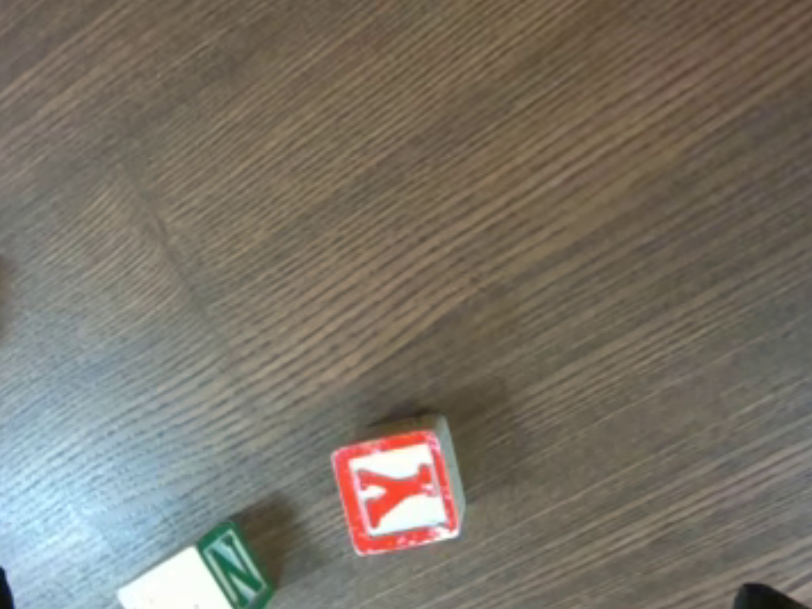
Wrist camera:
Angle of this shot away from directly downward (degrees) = 8
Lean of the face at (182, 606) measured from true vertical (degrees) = 89
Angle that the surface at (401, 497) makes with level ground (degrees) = 1
